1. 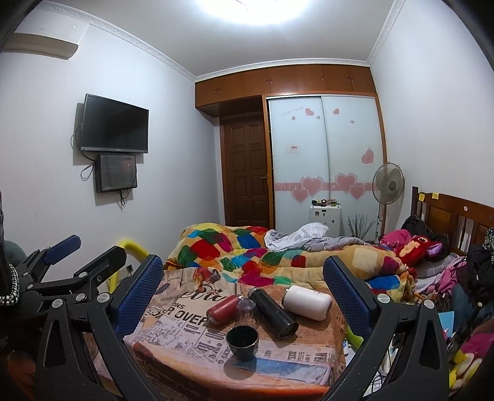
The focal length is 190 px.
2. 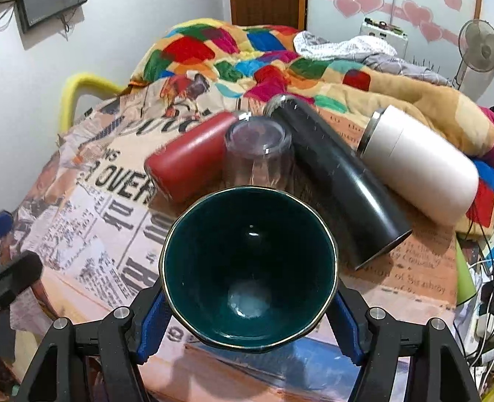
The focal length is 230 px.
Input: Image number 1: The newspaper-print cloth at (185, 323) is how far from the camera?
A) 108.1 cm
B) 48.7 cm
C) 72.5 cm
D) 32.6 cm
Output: B
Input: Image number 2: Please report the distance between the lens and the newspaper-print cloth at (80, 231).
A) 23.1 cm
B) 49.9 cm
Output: A
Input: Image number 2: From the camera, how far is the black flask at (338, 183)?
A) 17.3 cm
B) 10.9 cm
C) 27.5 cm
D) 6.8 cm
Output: A
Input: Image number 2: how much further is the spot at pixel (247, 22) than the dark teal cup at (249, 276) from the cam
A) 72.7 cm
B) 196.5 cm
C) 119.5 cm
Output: B
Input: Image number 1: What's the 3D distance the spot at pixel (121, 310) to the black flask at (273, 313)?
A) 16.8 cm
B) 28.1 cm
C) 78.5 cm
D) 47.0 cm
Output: D
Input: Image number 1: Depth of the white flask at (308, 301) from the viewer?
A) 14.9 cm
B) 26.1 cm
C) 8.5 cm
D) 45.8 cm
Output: D
